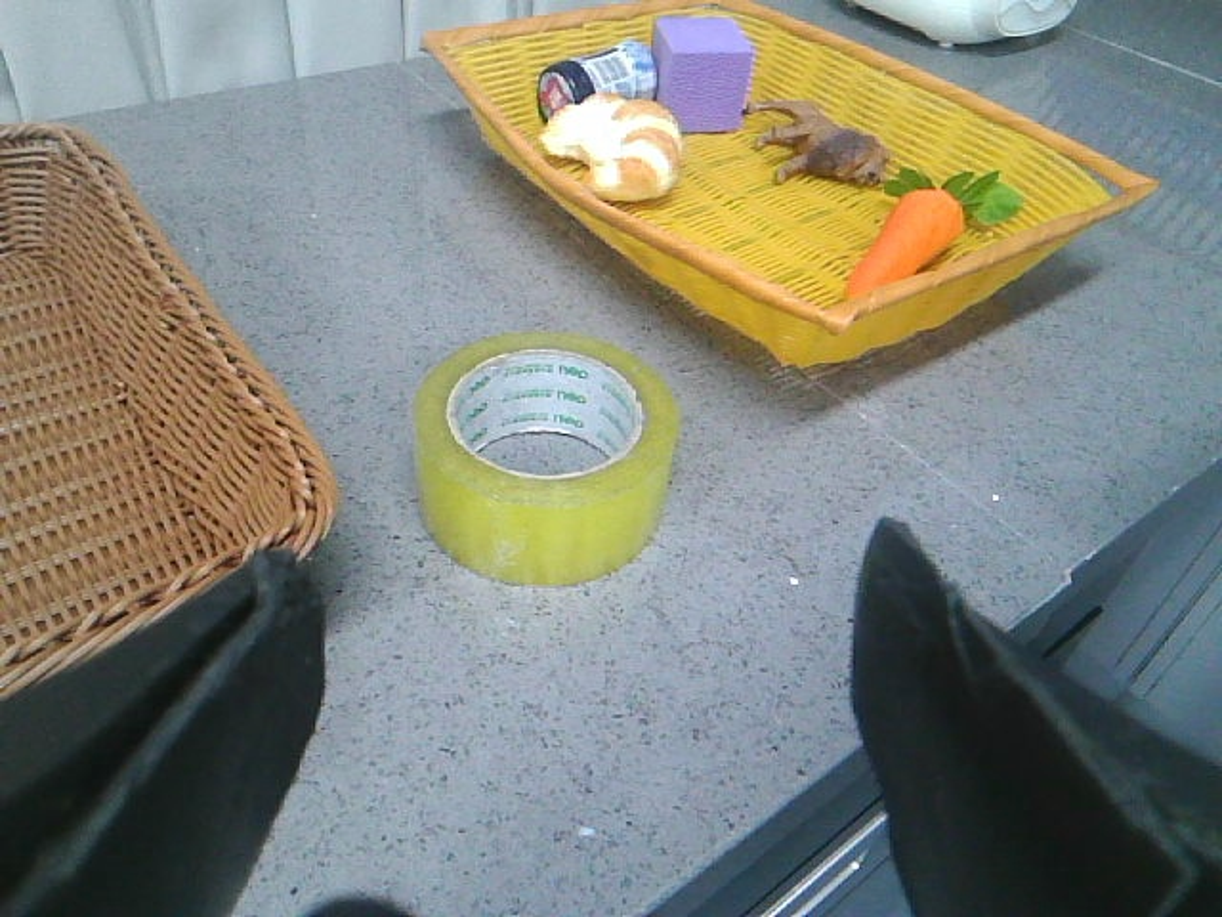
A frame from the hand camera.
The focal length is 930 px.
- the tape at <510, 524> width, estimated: 0.10 m
